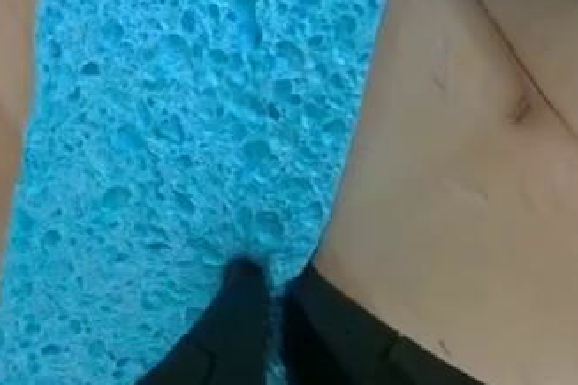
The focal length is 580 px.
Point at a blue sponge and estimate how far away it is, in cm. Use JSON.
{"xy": [181, 112], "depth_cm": 10.2}
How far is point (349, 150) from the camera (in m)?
0.11
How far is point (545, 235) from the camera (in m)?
0.10
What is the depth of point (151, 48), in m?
0.10
